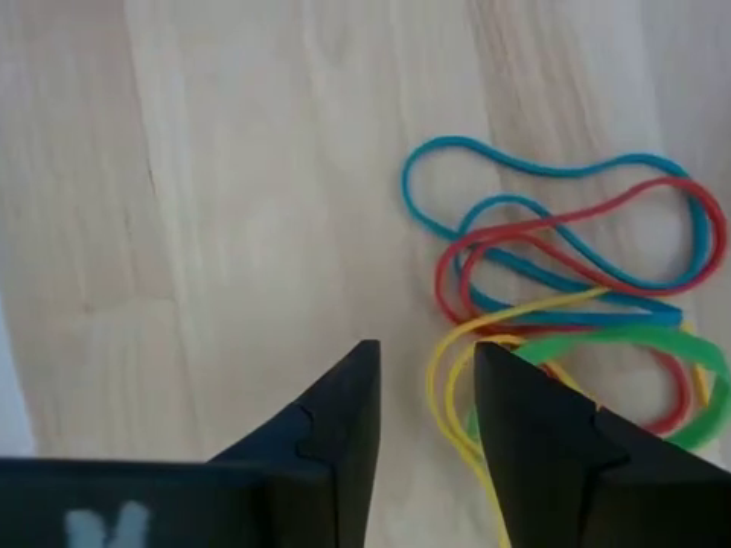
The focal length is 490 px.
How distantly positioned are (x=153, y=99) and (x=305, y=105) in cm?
4.2

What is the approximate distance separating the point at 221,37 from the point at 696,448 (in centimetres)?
16.9

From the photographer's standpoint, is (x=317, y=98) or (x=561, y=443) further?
(x=317, y=98)

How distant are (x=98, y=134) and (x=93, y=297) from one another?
0.045 meters

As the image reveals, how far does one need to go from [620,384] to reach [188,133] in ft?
0.443

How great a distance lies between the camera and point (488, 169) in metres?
0.132

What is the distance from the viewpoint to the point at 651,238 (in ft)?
0.428

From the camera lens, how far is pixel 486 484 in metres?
0.130

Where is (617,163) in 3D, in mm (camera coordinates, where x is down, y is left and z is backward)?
(-30, -67, -131)

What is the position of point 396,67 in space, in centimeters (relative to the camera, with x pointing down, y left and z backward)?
(-5.6, -0.8, -13.4)

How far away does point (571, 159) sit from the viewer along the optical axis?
132 millimetres

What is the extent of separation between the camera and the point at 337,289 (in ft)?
0.436

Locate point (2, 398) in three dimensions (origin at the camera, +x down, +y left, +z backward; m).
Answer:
(0.034, 0.100, -0.134)

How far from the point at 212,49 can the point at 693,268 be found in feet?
0.467

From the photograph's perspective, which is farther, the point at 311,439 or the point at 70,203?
the point at 70,203

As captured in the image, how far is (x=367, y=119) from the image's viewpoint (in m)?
0.134

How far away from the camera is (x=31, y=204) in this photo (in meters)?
0.136

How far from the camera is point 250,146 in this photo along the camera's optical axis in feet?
0.441

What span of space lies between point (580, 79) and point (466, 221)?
0.162 ft

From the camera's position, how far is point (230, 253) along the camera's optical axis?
13.4cm
